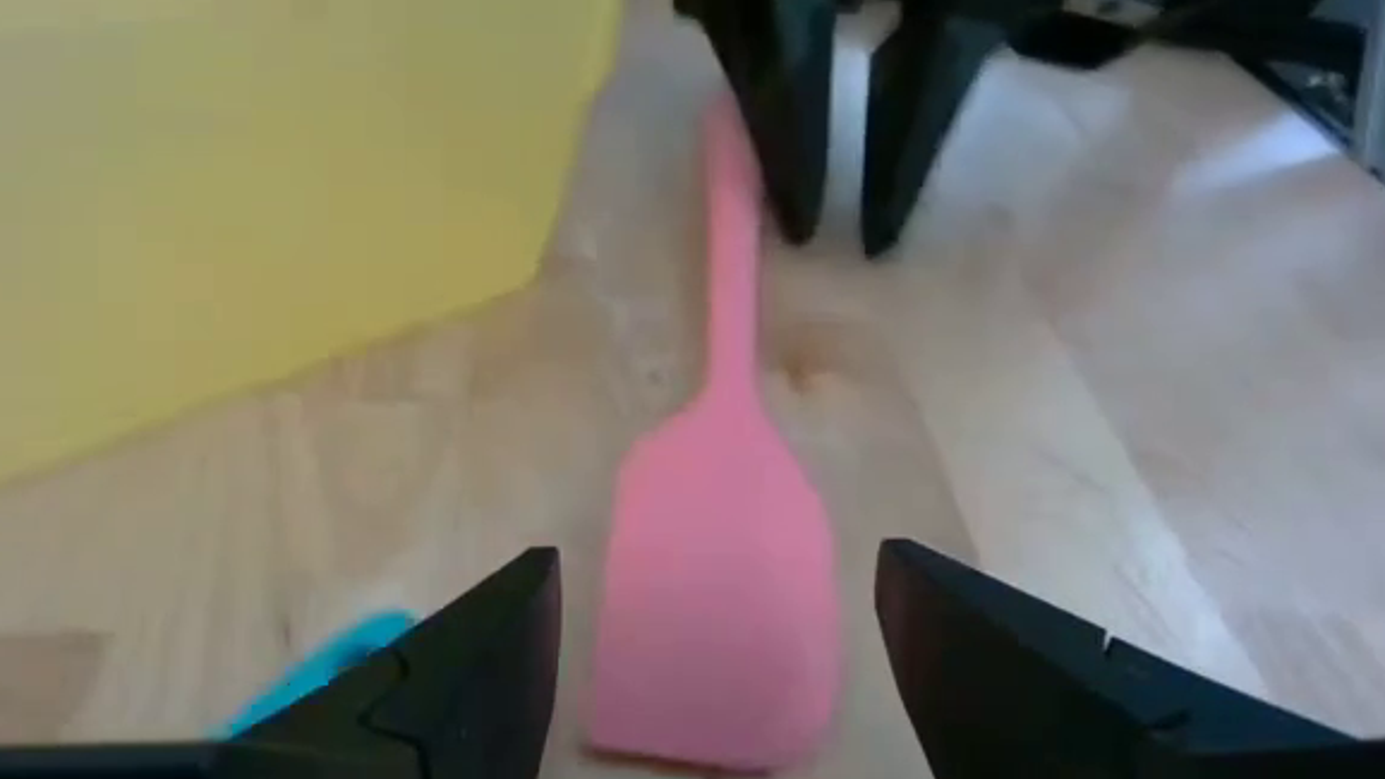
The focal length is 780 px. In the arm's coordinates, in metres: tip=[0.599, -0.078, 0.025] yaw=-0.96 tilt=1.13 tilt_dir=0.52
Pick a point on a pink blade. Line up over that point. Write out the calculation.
Pink blade: pixel (712, 598)
Spot straight below the gripper: (691, 619)
Gap right in the image ~ 0.003 m
Gap up in the image ~ 0.004 m
Image right, in the arm's axes = (cos(yaw), sin(yaw)) = (cos(-0.96), sin(-0.96)) = (0.574, -0.819)
Image up, in the arm's axes = (-sin(yaw), cos(yaw)) = (0.819, 0.574)
Move = gap right * image right + gap up * image up = 0.003 * (0.574, -0.819) + 0.004 * (0.819, 0.574) = (0.005, 0.000) m
Goal = tip + move = (0.599, -0.078) + (0.005, 0.000) = (0.604, -0.078) m
Distance to move = sqrt(0.005**2 + 0.000**2) = 0.005 m
Lined up to begin with (within 0.02 m)? 0.005 < 0.02, so yes
